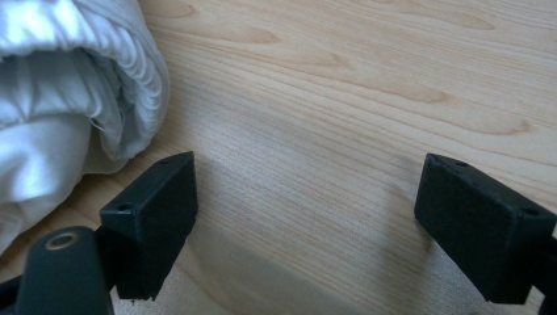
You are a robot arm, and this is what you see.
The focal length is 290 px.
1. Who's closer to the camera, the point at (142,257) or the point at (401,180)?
The point at (142,257)
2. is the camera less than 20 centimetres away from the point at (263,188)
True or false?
True
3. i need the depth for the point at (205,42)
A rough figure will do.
Approx. 14 centimetres
